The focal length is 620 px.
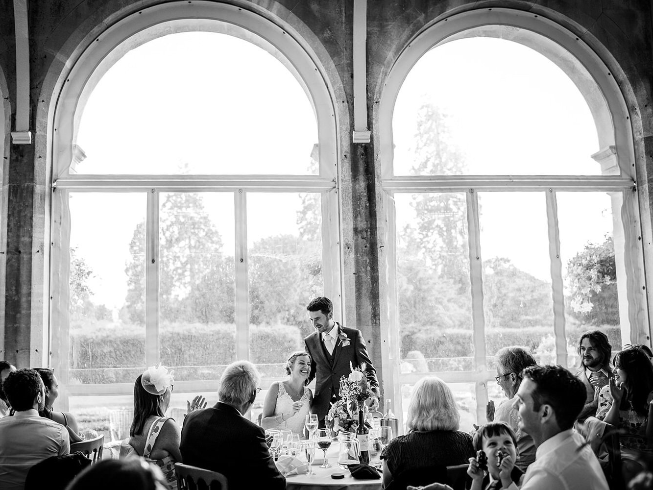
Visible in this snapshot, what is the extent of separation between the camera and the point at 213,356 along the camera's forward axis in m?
6.80

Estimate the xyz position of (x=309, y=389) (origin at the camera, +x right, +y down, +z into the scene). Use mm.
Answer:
(-139, 1199, 5119)

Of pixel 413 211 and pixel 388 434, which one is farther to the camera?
pixel 413 211

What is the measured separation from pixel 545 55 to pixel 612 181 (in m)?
1.78

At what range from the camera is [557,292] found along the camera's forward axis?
24.0ft

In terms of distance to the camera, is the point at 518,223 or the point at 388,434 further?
the point at 518,223

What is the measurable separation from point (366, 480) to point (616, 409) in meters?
1.68

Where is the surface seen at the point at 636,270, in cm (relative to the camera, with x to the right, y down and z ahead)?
(371, 30, 746)

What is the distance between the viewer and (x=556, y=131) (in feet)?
25.5

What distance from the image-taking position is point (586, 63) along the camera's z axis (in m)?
7.69

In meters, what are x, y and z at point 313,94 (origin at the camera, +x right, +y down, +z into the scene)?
(-0.16, -1.77, 7.27)

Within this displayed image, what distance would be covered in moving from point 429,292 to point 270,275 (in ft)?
6.02

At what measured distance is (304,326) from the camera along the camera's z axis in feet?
22.8

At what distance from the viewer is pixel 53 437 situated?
330cm

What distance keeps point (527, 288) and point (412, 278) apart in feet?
4.53

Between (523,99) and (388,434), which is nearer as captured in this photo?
(388,434)

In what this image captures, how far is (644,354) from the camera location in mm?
3866

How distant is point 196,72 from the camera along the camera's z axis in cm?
726

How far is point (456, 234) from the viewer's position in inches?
286

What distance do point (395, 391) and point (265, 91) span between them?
3.78 metres

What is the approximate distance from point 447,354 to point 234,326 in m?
2.43
